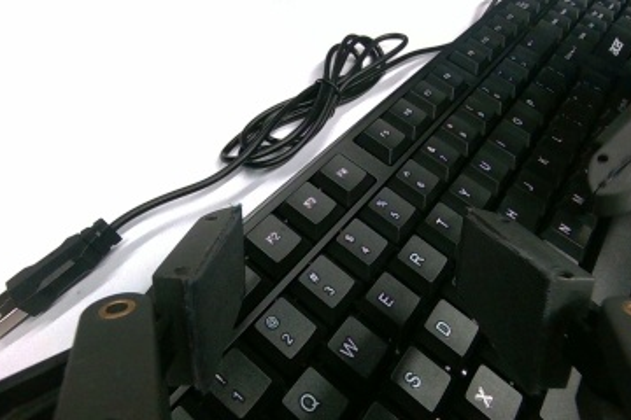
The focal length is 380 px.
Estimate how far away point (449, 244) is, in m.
0.134
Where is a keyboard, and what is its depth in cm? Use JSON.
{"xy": [358, 345], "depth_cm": 10.9}
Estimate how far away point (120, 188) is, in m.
0.152
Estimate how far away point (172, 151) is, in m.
0.167
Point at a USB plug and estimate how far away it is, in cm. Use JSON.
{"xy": [35, 286], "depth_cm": 11.8}
